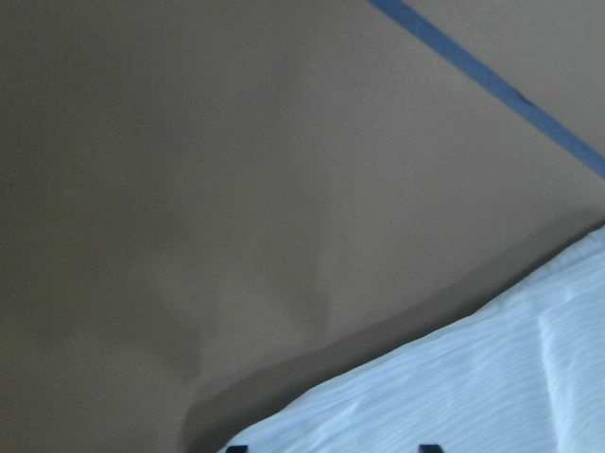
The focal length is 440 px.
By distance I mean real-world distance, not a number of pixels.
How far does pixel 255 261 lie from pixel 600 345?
0.21m

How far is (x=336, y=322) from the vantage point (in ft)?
0.66

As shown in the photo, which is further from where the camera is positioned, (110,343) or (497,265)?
(497,265)

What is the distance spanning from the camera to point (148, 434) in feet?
0.59

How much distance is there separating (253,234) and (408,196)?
76mm

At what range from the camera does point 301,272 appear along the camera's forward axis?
19.4 centimetres

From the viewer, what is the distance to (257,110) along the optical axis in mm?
182

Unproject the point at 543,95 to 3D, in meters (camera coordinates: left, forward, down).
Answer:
(-0.124, 0.226, -0.069)

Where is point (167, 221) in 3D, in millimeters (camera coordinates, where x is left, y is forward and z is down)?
(54, 175, -3)

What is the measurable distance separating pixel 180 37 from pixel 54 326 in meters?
0.12

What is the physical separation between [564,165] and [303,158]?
146mm

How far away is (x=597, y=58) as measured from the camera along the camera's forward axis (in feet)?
0.78

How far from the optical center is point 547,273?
236 mm

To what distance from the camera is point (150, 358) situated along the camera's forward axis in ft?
0.58

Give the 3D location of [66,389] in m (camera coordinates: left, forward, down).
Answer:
(0.091, 0.168, 0.062)

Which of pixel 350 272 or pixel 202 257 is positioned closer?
pixel 202 257

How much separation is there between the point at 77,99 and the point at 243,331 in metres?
0.11

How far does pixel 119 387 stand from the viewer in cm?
17.4

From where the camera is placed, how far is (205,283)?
181 mm

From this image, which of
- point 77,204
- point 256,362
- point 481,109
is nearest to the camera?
point 77,204

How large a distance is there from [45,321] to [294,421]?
0.11m

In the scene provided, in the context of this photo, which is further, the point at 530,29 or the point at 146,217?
the point at 530,29

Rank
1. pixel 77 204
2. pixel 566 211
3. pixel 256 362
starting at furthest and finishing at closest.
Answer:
pixel 566 211
pixel 256 362
pixel 77 204
